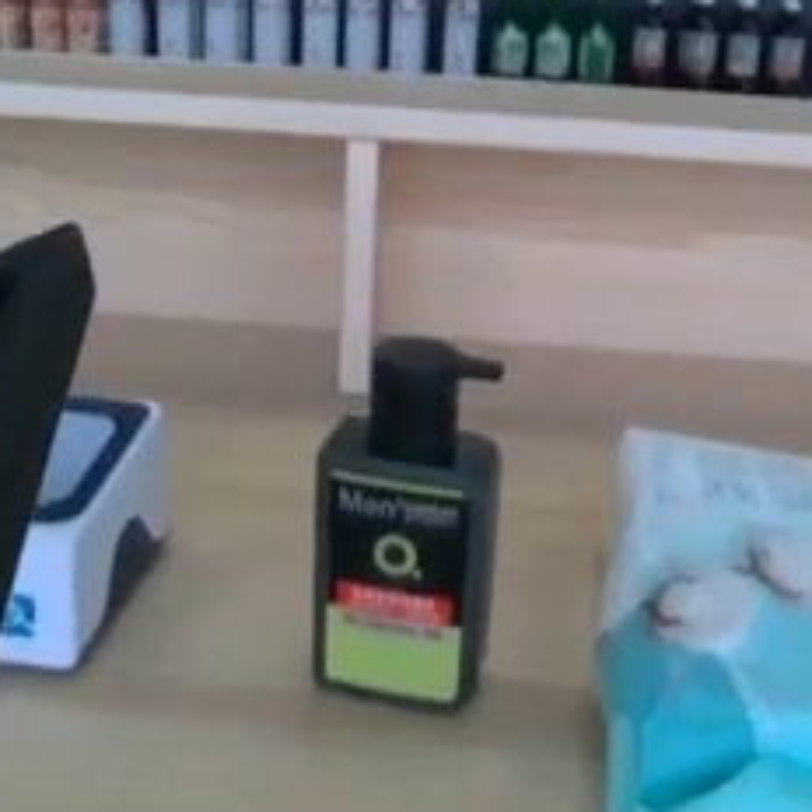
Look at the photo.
Would cropping away the right half of this picture keep the tissue pack at (792, 743) in view? Answer in JSON.
=> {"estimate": "no"}
If the tissue pack at (792, 743) were in the middle of the frame, which direction, right or left, would the camera turn to put the bottle at (404, 467) there instead? Answer in JSON.
=> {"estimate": "left"}
